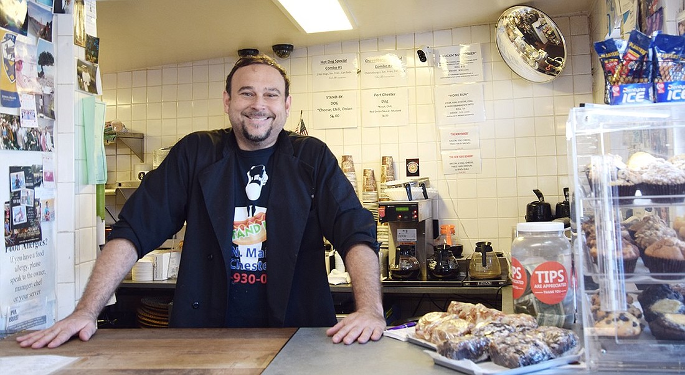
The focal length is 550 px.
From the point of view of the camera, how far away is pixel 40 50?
197cm

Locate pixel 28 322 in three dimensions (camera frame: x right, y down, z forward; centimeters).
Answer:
(-105, 45, 185)

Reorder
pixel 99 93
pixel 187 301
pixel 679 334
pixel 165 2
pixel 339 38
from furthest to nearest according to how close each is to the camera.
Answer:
pixel 339 38
pixel 165 2
pixel 99 93
pixel 187 301
pixel 679 334

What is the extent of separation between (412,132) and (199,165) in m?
1.96

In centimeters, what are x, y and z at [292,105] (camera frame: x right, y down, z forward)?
(-34, -56, 378)

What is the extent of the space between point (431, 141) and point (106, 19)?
2.06 metres

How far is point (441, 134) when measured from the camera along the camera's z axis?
3.52 metres

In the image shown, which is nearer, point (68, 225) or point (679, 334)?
point (679, 334)

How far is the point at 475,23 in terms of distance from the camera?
3.47 metres

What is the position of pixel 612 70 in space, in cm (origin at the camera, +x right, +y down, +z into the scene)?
(57, -25, 116)

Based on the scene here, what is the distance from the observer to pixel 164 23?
325 centimetres

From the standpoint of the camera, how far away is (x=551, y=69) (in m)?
3.19

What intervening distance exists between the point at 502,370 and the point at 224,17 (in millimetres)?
2727

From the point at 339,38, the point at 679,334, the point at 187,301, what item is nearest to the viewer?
the point at 679,334

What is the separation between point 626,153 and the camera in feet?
3.67

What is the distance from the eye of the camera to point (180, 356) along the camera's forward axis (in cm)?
118

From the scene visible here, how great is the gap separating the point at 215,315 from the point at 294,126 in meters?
2.18

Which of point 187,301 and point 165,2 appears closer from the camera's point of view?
point 187,301

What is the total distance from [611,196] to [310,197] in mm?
986

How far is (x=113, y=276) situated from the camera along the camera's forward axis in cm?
160

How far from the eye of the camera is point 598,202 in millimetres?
1051

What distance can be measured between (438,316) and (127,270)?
0.94 meters

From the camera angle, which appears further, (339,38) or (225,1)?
(339,38)
